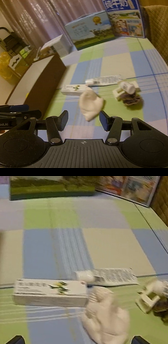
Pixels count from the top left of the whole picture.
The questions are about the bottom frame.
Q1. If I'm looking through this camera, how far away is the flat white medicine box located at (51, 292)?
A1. 338 mm.

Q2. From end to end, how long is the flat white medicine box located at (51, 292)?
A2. 123 mm.

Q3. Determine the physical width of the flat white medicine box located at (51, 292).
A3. 44 mm.

